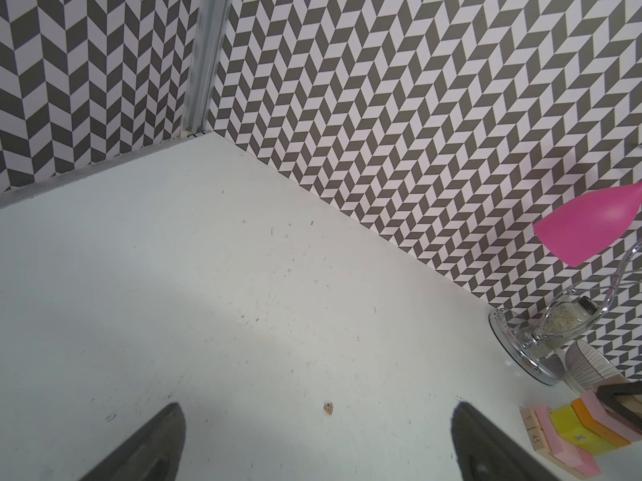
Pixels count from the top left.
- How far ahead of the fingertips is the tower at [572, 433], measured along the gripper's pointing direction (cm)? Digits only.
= 14.5
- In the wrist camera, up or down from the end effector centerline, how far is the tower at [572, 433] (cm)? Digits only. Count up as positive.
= -23.7
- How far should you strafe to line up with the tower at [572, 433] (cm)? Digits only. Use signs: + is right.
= +32.3
